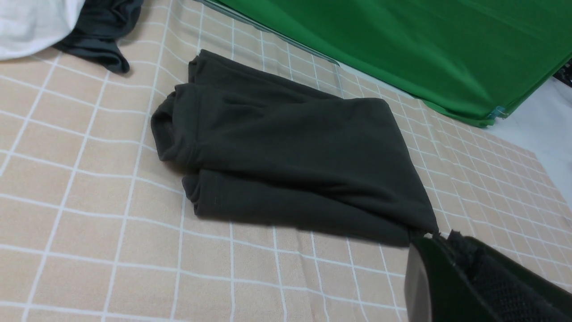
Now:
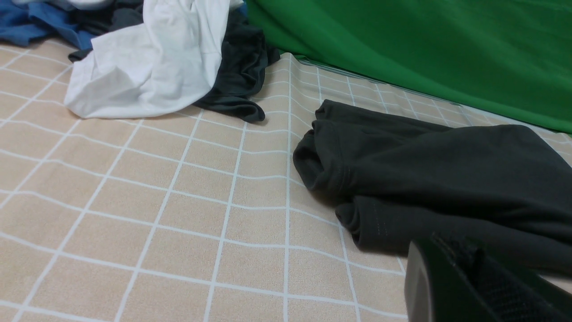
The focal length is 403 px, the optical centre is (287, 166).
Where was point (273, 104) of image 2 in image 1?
[143, 51]
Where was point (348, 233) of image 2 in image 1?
[190, 202]
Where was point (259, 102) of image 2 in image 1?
[128, 46]
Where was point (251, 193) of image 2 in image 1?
[100, 158]
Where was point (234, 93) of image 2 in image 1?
[100, 35]
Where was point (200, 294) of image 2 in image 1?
[31, 263]
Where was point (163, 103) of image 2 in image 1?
[12, 46]
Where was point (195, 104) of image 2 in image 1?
[52, 47]
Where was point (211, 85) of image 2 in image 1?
[71, 27]
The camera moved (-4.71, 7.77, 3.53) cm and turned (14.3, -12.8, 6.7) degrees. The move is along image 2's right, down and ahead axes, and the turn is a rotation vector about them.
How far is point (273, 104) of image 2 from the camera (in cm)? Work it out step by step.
Same point in image 1: (143, 51)
Lens distortion: small
Without the rotation = (143, 51) rotated by (-14.3, 12.8, -6.7) degrees = (236, 169)
Parallax in y = 169 - 104 = 65 px
Pixels from centre = 169 - 166 = 3 px
Depth = (focal length * move down - pixels from centre * move ahead) / parallax = (403 * 7.77 - 3 * 3.53) / 65 = (3131.31 - 10.59) / 65 = 3120.72 / 65 = 48.0 cm
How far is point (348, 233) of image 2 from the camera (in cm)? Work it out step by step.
Same point in image 1: (190, 202)
Lens distortion: small
Without the rotation = (190, 202) rotated by (-14.3, 12.8, -6.7) degrees = (290, 312)
Parallax in y = 312 - 233 = 79 px
Pixels from centre = 312 - 166 = 146 px
Depth = (focal length * move down - pixels from centre * move ahead) / parallax = (403 * 7.77 - 146 * 3.53) / 79 = (3131.31 - 515.38) / 79 = 2615.93 / 79 = 33.1 cm
